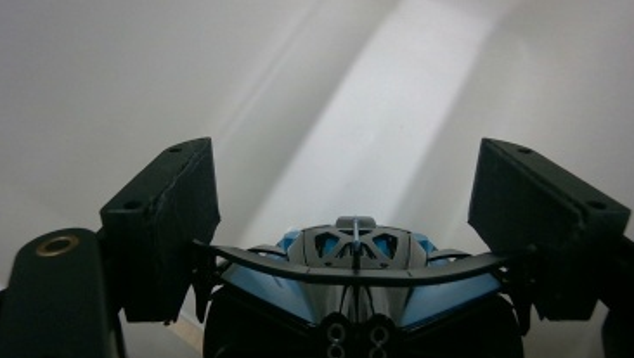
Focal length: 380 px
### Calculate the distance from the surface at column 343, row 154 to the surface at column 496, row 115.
102 mm

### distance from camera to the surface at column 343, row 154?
235 mm

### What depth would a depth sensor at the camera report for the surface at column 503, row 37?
255 mm

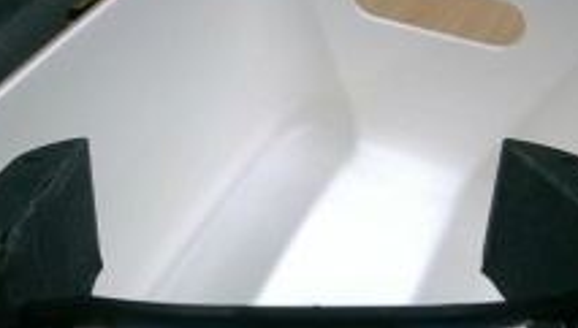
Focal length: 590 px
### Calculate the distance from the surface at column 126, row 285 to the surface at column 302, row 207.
107 mm

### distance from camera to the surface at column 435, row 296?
298 mm

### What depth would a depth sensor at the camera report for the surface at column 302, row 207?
335 mm

